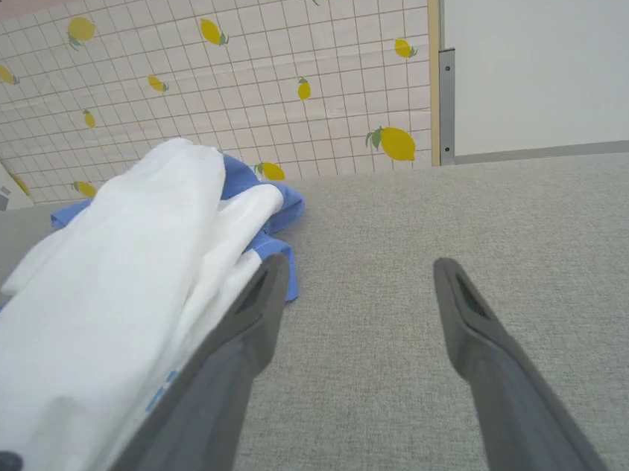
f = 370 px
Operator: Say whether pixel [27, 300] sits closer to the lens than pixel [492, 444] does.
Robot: no
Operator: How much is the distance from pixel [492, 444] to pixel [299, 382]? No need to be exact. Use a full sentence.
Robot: Taking depth into account, pixel [492, 444] and pixel [299, 382] are 6 inches apart.
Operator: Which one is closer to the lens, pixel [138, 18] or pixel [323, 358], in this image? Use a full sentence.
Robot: When pixel [138, 18] and pixel [323, 358] are compared by distance to the camera, the closer is pixel [323, 358].
